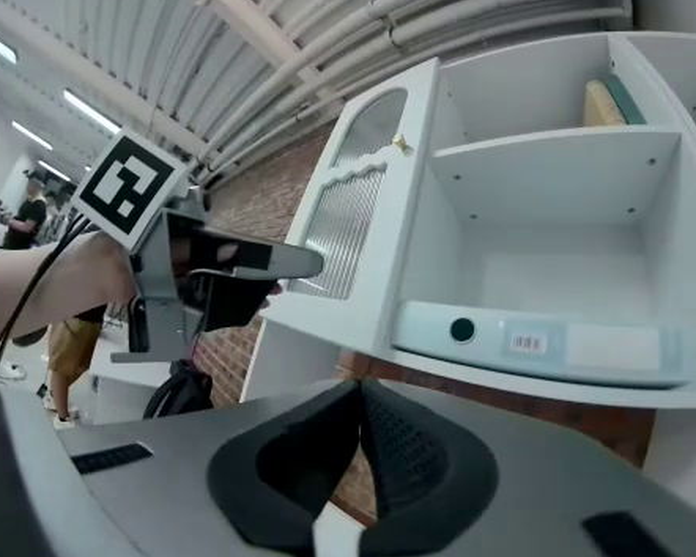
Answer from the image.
### Looking at this photo, what's the depth of the spot at 457,106, in m? Round it. Answer in a sentence.
That's 0.50 metres.

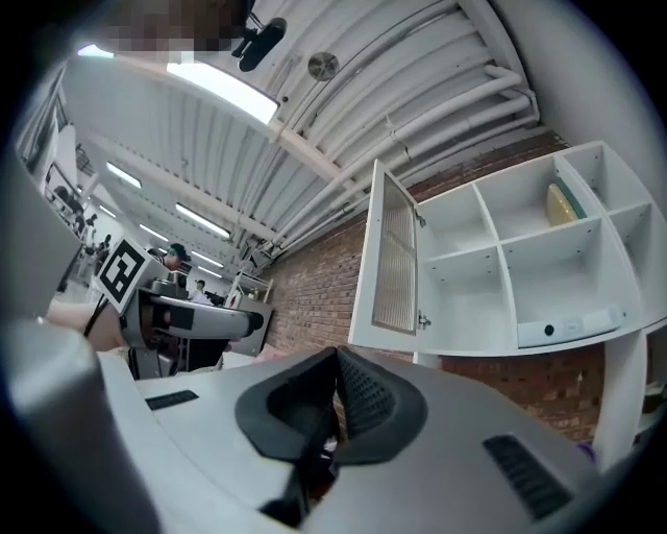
### Looking at this photo, what's the depth of the spot at 368,180, in m? Round it. Answer in a sentence.
That's 1.34 metres.

